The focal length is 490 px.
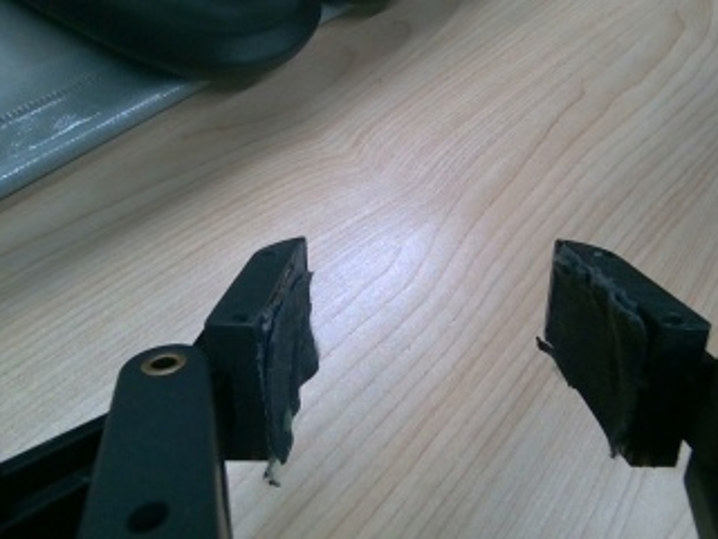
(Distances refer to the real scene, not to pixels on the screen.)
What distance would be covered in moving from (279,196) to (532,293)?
11.0cm

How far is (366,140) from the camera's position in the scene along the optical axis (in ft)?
0.720

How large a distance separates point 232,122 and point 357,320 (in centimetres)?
10.3

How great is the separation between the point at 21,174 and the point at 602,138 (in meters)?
0.259

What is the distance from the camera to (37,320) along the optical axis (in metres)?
0.160

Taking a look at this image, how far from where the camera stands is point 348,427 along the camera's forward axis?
0.160 meters

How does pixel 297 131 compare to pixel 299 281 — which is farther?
pixel 297 131

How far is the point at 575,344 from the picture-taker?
91 millimetres

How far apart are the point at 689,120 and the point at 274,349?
0.969ft

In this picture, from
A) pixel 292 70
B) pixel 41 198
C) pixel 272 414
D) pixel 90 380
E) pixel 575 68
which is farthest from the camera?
pixel 575 68

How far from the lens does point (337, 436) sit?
0.520 feet

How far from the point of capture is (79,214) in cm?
18.0

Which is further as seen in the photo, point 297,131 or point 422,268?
point 297,131

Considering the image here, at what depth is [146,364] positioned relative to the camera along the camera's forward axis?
71 mm

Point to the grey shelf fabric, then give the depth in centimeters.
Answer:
[7, 111], 18.8 centimeters

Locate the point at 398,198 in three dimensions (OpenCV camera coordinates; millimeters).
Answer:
(17, -30, 207)

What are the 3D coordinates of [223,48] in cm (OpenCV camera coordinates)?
(-5.0, -8.2, 18.2)

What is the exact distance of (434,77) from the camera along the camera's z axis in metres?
0.247
